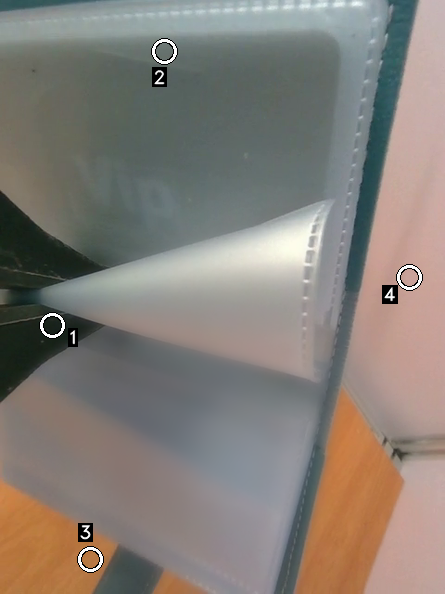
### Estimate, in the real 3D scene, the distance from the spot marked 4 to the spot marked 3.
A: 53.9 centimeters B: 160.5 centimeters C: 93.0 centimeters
A

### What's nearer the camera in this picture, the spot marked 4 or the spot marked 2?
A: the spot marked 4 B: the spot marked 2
B

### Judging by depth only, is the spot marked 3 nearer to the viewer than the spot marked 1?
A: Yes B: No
B

